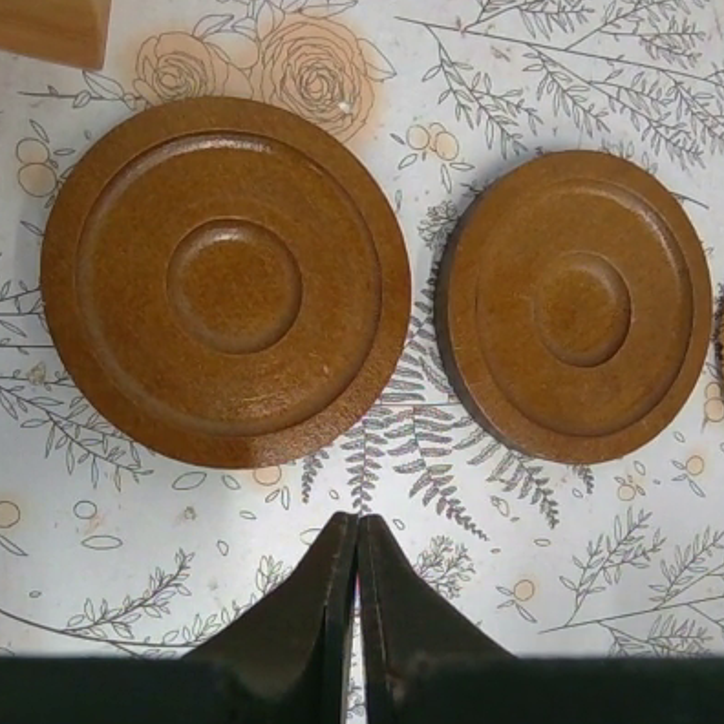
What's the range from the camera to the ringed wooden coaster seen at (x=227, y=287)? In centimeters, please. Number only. 21.3
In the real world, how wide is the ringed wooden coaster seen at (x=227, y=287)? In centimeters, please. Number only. 10.7
